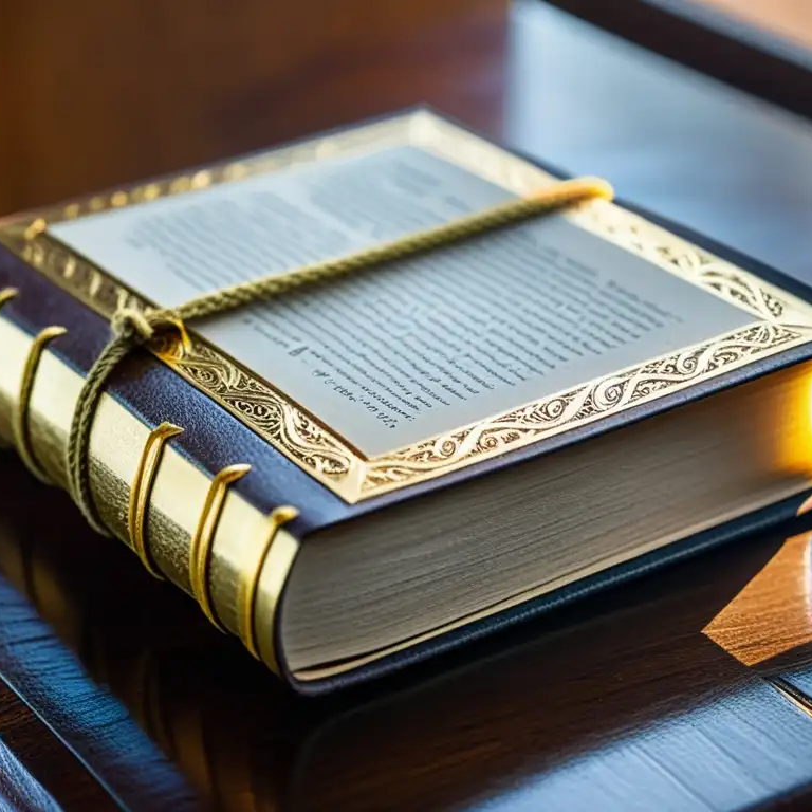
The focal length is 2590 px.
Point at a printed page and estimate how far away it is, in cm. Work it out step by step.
Pixel: (402, 309)
Edge pixels: (55, 233), (743, 325)
Size in pixels = sqrt((743 - 55)^2 + (325 - 233)^2) = 694 px
Physical size: about 17.3 cm
Distance from the camera = focal length * physical size / size in pixels = 2590 * 17.3 / 694 = 64.6 cm
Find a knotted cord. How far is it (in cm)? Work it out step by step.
Pixel: (274, 285)
Edge pixels: (75, 407), (594, 178)
Size in pixels = sqrt((594 - 75)^2 + (407 - 178)^2) = 567 px
Physical size: about 14.2 cm
Distance from the camera = focal length * physical size / size in pixels = 2590 * 14.2 / 567 = 64.9 cm
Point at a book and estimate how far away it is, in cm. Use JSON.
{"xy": [397, 389], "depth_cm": 60.2}
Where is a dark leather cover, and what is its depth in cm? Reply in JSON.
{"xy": [303, 491], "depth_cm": 56.3}
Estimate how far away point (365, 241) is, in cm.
68.6
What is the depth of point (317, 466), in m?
0.571
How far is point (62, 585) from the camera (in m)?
0.632
